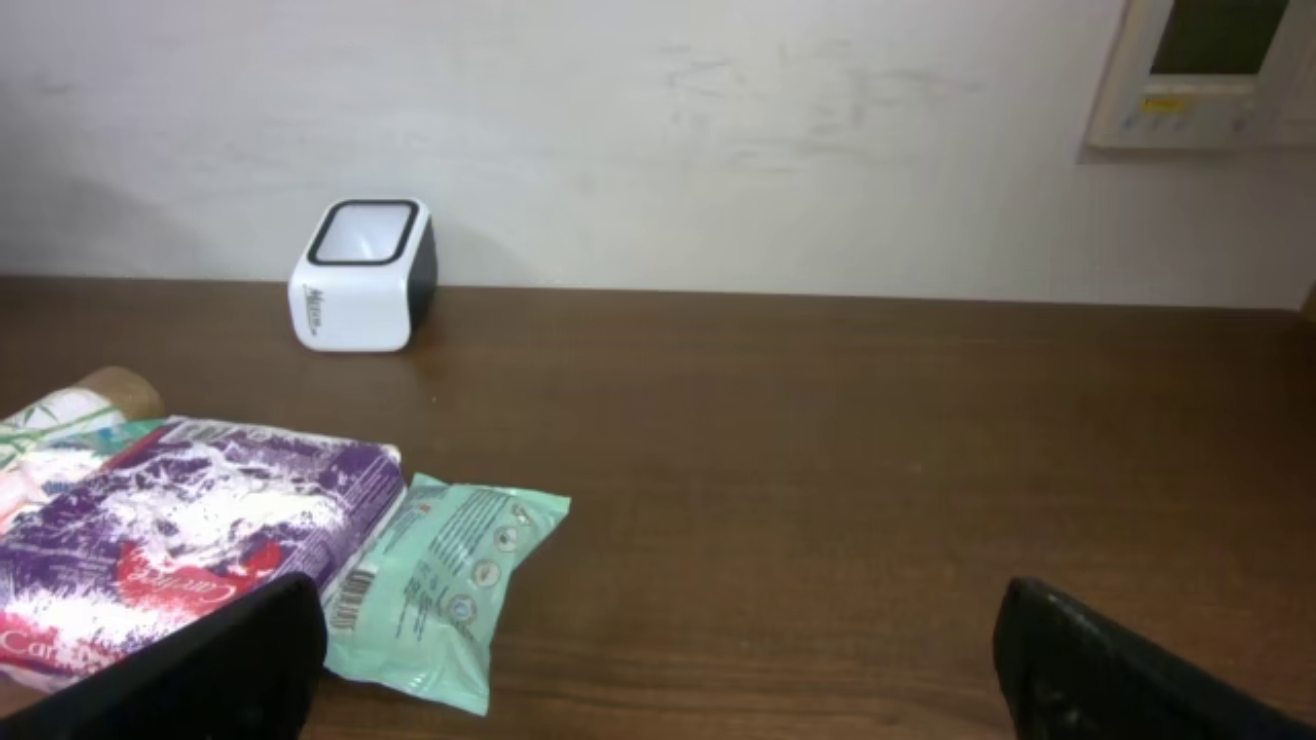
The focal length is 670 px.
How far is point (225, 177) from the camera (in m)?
0.595
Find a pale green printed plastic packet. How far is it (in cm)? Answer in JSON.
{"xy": [414, 609], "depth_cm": 25.6}
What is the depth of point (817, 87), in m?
0.531
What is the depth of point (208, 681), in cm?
7.2
